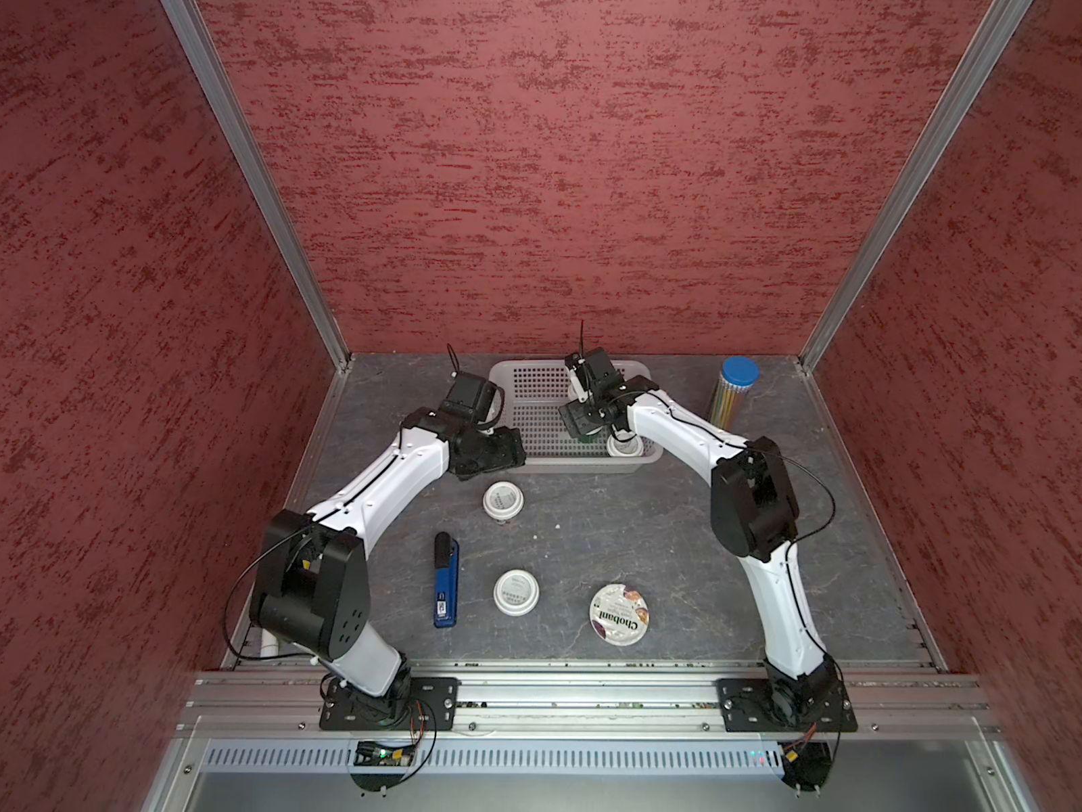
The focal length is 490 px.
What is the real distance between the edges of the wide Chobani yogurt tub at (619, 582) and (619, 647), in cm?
9.8
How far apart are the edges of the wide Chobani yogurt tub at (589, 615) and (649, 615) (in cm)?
9.8
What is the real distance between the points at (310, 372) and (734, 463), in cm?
97.7
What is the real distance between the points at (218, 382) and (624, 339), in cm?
85.3
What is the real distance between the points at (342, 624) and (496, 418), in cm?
37.6
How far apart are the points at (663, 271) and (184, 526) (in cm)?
99.3
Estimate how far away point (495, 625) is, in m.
0.833
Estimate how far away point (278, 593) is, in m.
0.457
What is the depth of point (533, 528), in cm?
94.6
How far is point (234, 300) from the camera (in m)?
0.858
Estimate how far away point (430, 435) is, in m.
0.608
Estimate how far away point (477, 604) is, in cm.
85.5
